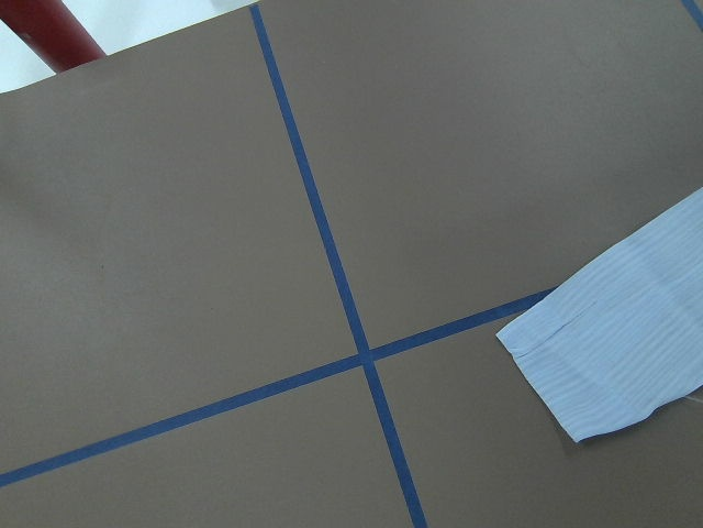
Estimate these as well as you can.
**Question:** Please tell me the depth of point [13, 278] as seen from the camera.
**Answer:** 487mm

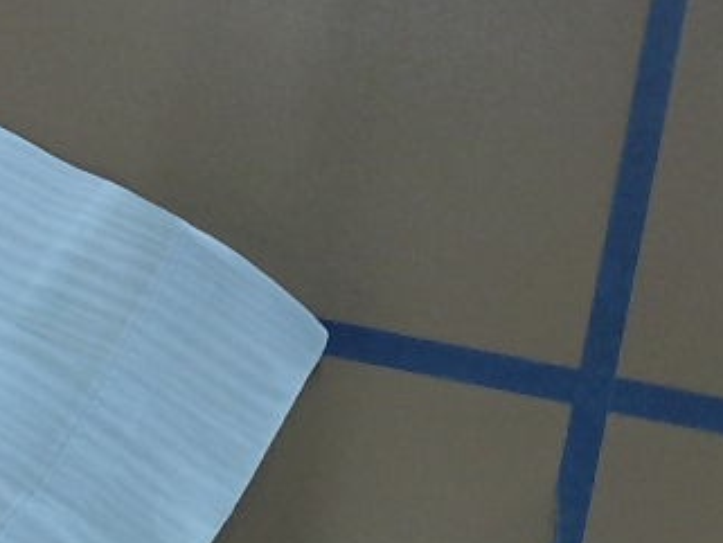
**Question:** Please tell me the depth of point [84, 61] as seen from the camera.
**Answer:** 295mm

